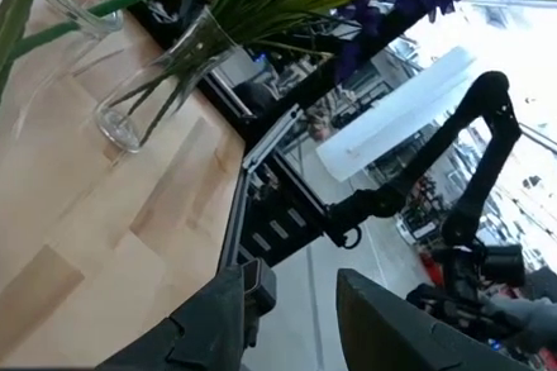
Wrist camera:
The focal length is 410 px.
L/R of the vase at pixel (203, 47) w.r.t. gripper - Left.
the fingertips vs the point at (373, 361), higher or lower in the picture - Higher.
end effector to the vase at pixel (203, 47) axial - 10in.
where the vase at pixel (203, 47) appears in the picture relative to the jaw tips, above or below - Above.
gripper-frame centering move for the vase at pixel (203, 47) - Left 2in, up 3in.
